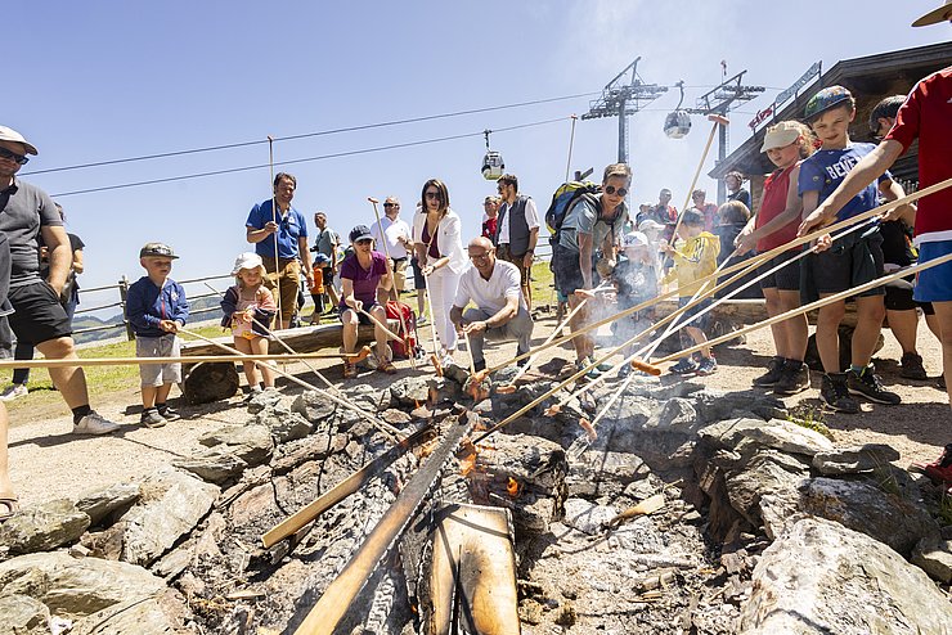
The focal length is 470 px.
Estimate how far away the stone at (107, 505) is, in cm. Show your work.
Edge pixels: (87, 516), (137, 484)
Physical size ≈ 34.4 cm
Size in pixels = √((137 − 87)² + (516 − 484)²) = 59 px
Distance = focal length × physical size / size in pixels = 470 × 34.4 / 59 = 274.0 cm
